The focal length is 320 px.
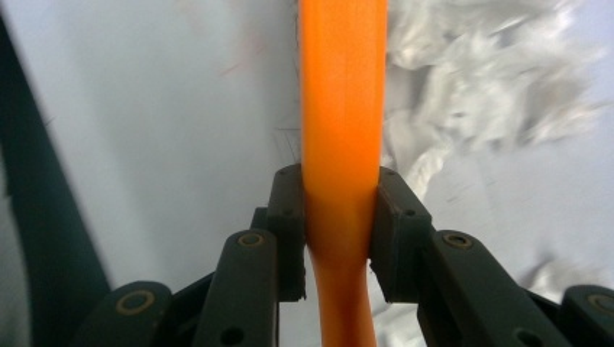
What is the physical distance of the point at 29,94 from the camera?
15.4 cm

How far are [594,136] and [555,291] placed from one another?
8.1 centimetres

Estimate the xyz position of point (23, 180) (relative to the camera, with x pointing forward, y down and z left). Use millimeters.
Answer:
(158, 4, 143)

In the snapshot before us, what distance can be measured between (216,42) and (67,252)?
0.433ft

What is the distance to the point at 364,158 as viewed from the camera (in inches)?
3.33

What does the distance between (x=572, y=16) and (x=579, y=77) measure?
0.029m

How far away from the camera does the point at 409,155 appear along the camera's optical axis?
0.153 metres

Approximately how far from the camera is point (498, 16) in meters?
0.152

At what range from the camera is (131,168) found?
0.157m

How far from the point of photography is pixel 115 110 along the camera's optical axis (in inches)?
6.10

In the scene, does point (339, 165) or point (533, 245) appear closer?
point (339, 165)

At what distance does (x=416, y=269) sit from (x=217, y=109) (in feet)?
0.391

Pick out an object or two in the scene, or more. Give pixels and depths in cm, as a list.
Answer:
- orange brush (341, 93): 8.0 cm
- white scraps (491, 80): 15.4 cm

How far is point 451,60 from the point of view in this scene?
0.503 feet

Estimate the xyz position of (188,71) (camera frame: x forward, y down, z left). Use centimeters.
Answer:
(15.4, -5.0, 5.8)

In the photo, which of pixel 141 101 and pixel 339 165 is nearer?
pixel 339 165

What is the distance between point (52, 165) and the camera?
0.517 ft
